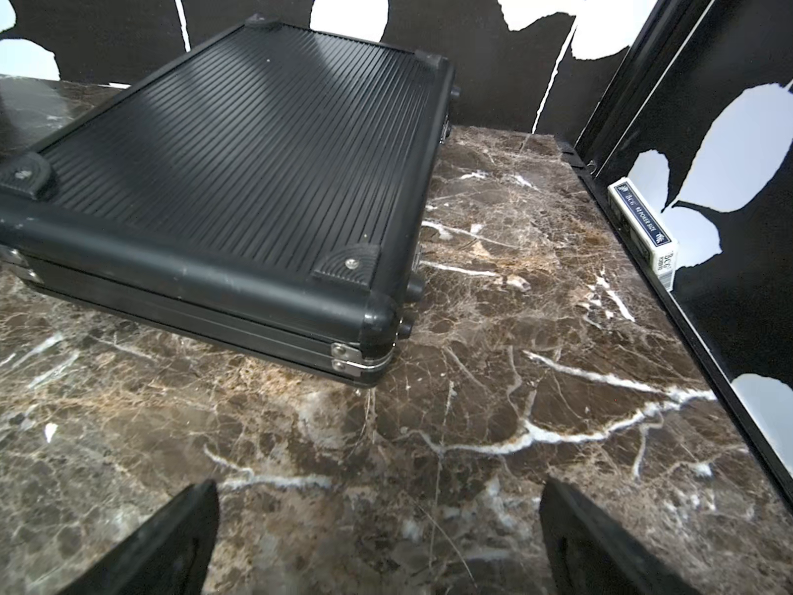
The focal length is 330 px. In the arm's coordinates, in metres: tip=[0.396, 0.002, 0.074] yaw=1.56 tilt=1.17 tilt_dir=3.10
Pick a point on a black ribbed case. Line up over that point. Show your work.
Black ribbed case: at (219, 209)
Spot straight below the gripper: (363, 533)
Gap right in the picture ≈ -0.078 m
Gap up in the picture ≈ 0.112 m
Picture right, in the arm's axes = (cos(yaw), sin(yaw)) = (cos(1.56), sin(1.56)) = (0.011, 1.000)
Picture up, in the arm's axes = (-sin(yaw), cos(yaw)) = (-1.000, 0.011)
Move = gap right * picture right + gap up * picture up = -0.078 * (0.011, 1.000) + 0.112 * (-1.000, 0.011) = (-0.113, -0.077) m
Goal = tip + move = (0.396, 0.002) + (-0.113, -0.077) = (0.283, -0.075) m
Length of the move = sqrt((-0.113)^2 + (-0.077)^2) = 0.137 m
Lined up before the move (within 0.02 m)? 0.137 >= 0.02, so no
